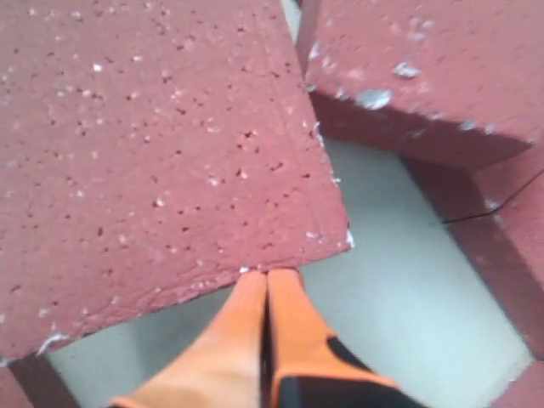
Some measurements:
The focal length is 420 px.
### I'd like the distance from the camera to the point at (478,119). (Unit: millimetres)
Estimated at 193 millimetres.

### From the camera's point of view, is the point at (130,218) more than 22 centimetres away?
No.

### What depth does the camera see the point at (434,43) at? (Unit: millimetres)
Its depth is about 196 millimetres.

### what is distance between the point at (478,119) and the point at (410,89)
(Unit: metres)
Roughly 0.035 metres in a straight line.

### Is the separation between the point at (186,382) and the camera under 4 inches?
Yes.

